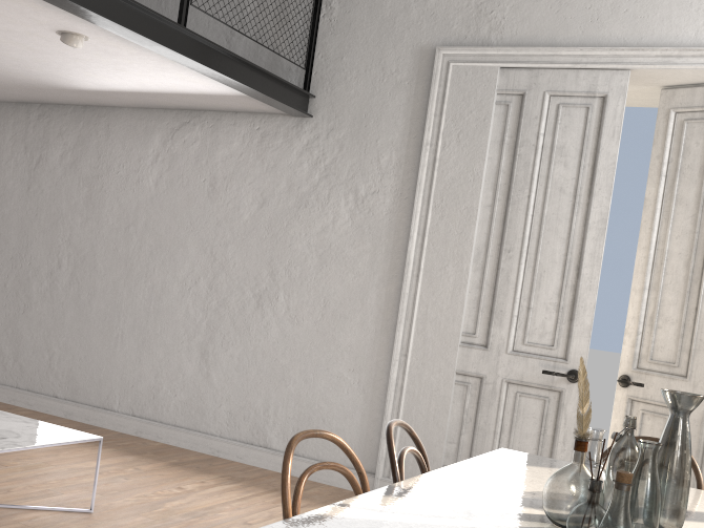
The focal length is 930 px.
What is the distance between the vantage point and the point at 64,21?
472cm

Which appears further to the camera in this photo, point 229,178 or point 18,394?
point 18,394

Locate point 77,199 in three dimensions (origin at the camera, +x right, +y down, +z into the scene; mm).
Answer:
(-2175, -508, 7303)

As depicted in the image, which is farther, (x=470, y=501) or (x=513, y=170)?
(x=513, y=170)

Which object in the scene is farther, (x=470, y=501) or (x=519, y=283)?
(x=519, y=283)

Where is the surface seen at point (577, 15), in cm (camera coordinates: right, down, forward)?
(135, -149, 575)

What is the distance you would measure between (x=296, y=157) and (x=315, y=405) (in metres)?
1.71

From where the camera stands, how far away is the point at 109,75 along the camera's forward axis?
5960 mm

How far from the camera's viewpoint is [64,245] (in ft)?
24.0

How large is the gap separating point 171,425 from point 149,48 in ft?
9.61

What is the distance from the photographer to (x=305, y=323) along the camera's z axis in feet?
20.9

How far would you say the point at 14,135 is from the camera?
7645 millimetres

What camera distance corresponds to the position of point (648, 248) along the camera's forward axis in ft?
19.1

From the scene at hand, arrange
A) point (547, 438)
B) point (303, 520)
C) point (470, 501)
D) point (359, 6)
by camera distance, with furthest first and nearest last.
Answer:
point (359, 6) > point (547, 438) > point (470, 501) > point (303, 520)

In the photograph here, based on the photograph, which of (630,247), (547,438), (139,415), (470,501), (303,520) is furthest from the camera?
(630,247)

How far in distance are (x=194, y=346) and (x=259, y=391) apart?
2.06ft

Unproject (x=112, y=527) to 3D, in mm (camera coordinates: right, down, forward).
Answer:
(-1168, 1288, 4445)

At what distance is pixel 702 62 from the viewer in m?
5.42

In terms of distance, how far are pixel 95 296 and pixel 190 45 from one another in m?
2.68

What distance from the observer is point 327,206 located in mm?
6361

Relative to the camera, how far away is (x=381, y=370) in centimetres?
609

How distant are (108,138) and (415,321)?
293cm

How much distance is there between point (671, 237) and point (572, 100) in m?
1.03
